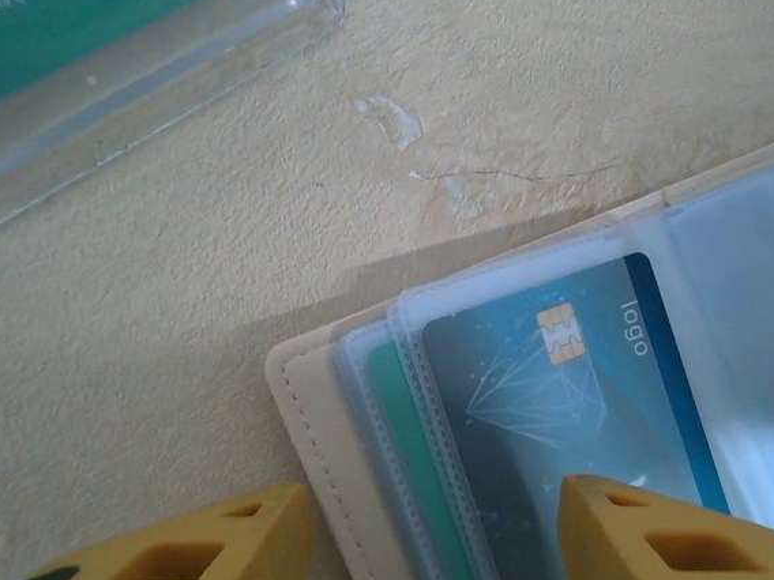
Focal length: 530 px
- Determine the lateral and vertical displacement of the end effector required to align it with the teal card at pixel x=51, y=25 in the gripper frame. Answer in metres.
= left by 0.063; up by 0.076
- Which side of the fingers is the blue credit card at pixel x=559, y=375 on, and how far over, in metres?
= right by 0.026
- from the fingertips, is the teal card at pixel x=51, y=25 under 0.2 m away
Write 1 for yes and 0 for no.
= 1
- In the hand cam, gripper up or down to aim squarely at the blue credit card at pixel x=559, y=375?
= up
